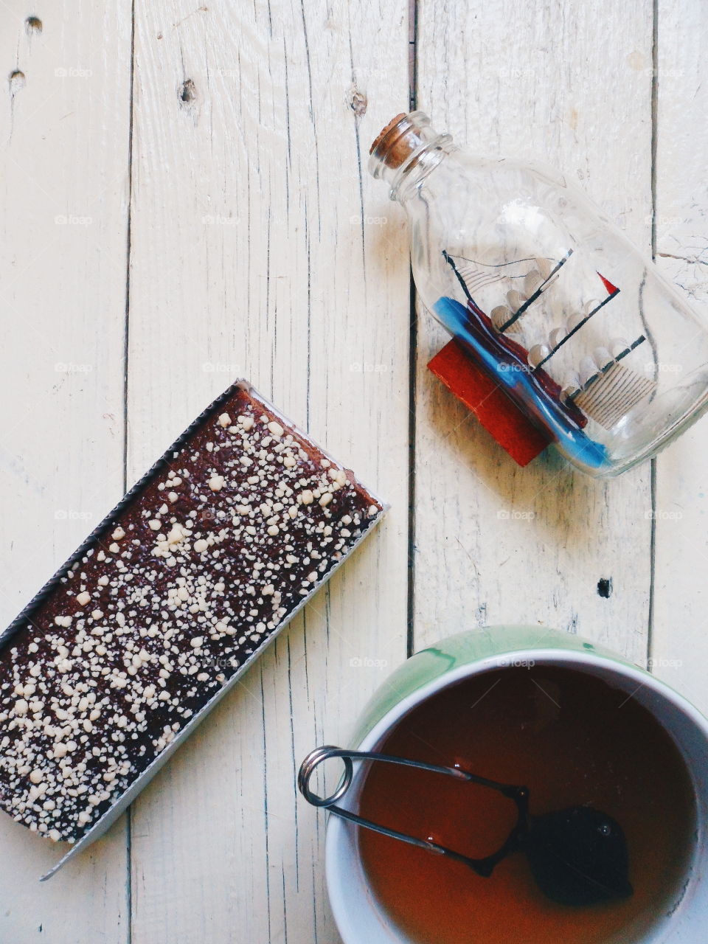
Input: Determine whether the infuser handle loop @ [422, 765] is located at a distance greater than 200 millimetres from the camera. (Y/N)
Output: Y
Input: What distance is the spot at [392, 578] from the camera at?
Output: About 352 millimetres
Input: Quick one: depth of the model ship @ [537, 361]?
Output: About 330 millimetres
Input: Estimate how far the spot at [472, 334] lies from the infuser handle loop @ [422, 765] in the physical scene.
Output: About 133 millimetres
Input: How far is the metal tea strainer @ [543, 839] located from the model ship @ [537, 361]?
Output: About 141 millimetres
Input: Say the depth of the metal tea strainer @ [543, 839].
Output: About 310 millimetres
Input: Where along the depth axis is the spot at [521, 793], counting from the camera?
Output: About 310 millimetres
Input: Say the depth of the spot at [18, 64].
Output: About 360 millimetres
